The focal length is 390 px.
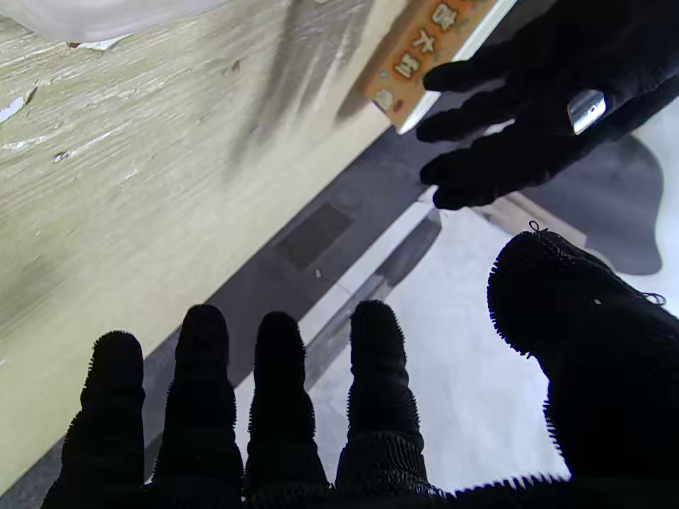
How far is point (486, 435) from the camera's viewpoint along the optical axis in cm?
47.1

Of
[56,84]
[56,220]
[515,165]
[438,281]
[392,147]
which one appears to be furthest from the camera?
[392,147]

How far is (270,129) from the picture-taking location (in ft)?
0.826

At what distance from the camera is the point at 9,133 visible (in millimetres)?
94

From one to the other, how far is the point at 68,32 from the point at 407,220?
1.796 feet

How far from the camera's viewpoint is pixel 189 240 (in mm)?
267

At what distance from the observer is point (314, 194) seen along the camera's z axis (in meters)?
0.560

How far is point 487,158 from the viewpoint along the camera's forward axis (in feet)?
0.755

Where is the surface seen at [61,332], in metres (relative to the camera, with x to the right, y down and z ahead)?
(-0.154, 0.044, 0.197)

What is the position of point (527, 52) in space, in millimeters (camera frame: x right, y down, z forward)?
(110, -120, 244)

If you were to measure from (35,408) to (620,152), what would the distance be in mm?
1003

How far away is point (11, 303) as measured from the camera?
0.470ft

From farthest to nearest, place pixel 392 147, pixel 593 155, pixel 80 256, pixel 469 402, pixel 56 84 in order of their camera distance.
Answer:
pixel 593 155, pixel 392 147, pixel 469 402, pixel 80 256, pixel 56 84

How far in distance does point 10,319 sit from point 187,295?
0.217 metres

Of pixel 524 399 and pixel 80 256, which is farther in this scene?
pixel 524 399

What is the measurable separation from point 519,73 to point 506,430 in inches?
15.95

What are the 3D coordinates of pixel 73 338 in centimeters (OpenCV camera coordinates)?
(-16.0, 5.0, 21.4)

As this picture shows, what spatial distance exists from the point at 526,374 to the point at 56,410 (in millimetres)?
524

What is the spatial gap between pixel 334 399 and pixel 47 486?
0.964 ft

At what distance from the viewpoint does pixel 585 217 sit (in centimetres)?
78.5

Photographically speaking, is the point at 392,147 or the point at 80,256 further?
the point at 392,147

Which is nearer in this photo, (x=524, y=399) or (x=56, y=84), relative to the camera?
(x=56, y=84)

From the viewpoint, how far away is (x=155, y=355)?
16.03 inches
